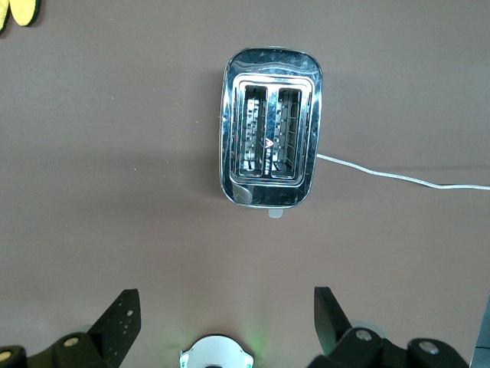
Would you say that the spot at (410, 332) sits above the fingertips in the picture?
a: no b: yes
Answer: a
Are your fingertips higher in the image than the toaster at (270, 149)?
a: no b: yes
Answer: a
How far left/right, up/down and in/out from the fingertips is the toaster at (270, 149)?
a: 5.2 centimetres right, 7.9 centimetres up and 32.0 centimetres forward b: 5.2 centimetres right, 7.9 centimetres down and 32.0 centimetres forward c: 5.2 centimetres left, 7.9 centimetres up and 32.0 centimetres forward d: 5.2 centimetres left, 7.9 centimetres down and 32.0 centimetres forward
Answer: a
